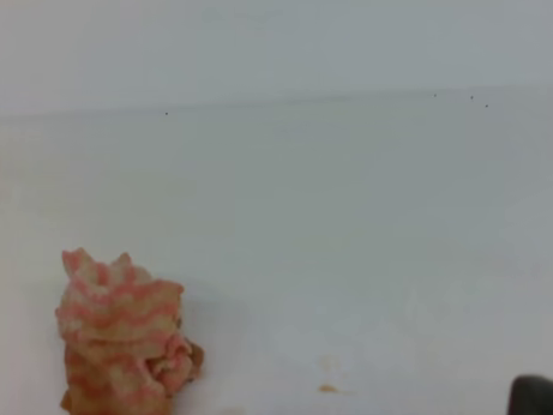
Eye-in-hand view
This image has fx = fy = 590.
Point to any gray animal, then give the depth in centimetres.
No gray animal in view
